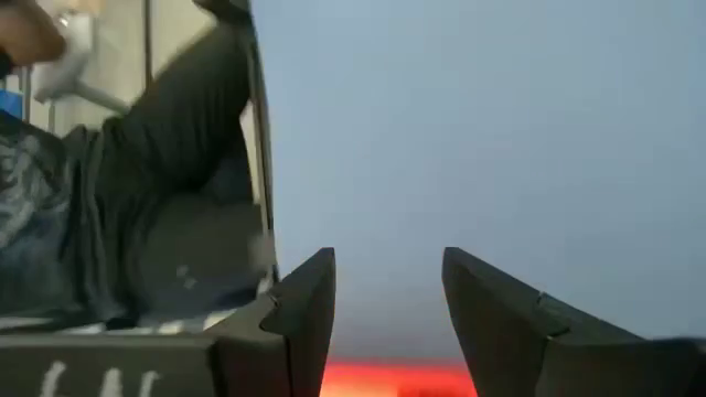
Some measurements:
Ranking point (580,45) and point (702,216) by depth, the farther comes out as point (580,45).
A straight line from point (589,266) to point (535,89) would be 10.2 centimeters long.
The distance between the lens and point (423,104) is 23.9 centimeters.
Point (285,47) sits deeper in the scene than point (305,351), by 24.1 centimeters.
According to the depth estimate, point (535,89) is 20.3 centimeters from the camera.
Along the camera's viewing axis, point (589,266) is 18.4 centimeters out.
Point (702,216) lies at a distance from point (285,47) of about 29.9 centimeters.
